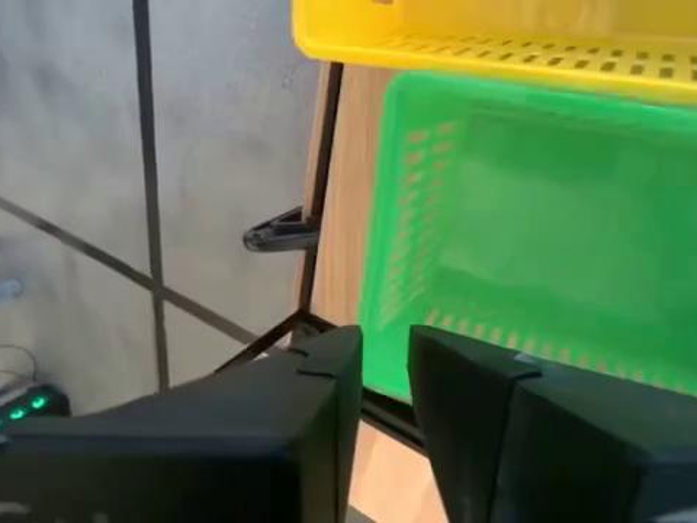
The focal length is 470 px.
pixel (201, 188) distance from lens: 1.591 meters.
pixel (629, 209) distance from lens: 0.184 meters.
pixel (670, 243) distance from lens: 0.180 meters.
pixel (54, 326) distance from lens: 2.530 meters.
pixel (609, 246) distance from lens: 0.191 meters.
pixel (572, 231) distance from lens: 0.197 meters.
